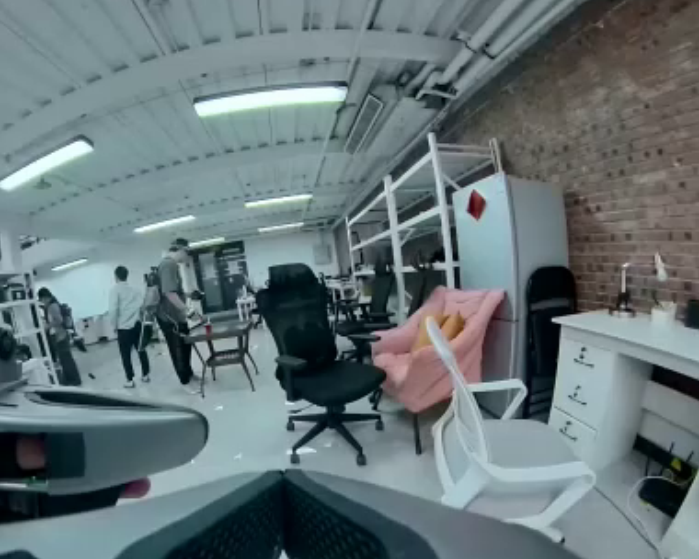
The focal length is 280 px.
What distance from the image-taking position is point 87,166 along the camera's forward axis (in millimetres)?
2434

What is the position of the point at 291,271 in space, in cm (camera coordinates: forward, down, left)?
(176.5, -5.9, 36.5)

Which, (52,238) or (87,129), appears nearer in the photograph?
(87,129)

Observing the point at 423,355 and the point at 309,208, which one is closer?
the point at 423,355

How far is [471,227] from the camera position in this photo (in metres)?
1.85

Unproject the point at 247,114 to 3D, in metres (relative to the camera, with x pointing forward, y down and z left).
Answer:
(2.765, -1.827, 1.012)

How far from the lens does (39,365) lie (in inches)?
56.21

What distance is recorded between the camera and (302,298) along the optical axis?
1790mm

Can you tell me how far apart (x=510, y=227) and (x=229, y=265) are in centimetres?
450.3

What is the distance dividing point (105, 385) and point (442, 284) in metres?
4.21

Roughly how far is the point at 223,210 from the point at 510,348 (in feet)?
16.22

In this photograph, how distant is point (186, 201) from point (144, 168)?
157.2 cm

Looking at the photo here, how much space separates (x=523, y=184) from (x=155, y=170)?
4107 millimetres

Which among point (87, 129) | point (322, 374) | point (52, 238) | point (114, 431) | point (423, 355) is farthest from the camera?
point (52, 238)

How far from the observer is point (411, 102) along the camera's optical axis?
8.385 feet

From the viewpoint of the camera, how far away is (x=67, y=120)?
1540 mm

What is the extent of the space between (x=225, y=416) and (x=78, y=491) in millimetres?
2318

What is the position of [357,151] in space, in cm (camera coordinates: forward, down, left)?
(374.0, -171.2, -14.8)

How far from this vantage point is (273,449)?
1.48 metres

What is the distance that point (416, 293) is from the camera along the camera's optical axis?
2.27 meters

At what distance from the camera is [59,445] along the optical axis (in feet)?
0.16

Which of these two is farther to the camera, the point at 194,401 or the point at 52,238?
the point at 52,238

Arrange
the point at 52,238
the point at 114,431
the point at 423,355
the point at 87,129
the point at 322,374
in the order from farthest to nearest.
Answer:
the point at 52,238 → the point at 87,129 → the point at 322,374 → the point at 423,355 → the point at 114,431
